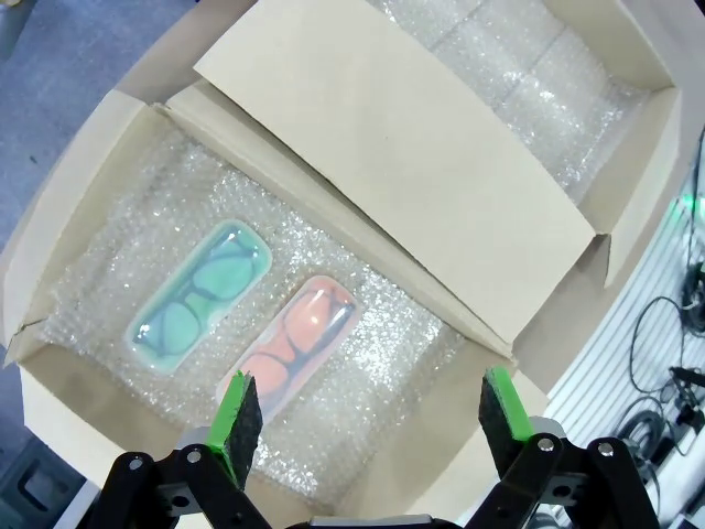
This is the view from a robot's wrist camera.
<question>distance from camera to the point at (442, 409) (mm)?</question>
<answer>370</answer>
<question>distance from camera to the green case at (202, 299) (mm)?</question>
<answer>358</answer>
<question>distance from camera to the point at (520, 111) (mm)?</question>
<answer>385</answer>
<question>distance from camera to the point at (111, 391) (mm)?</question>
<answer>336</answer>
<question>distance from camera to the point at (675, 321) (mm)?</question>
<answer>658</answer>
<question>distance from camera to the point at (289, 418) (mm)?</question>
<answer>391</answer>
